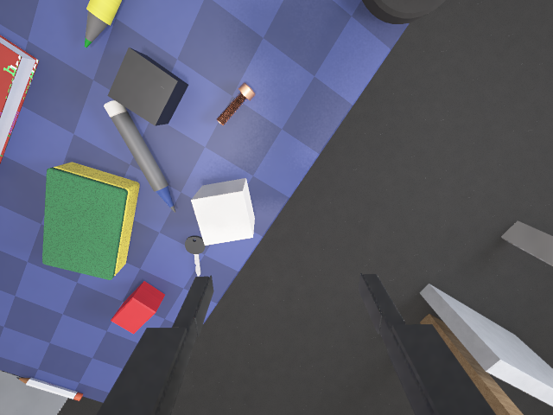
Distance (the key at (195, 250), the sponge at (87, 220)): 11.4 centimeters
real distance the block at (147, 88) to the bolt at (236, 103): 7.8 centimeters
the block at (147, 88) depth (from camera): 22.1 centimeters
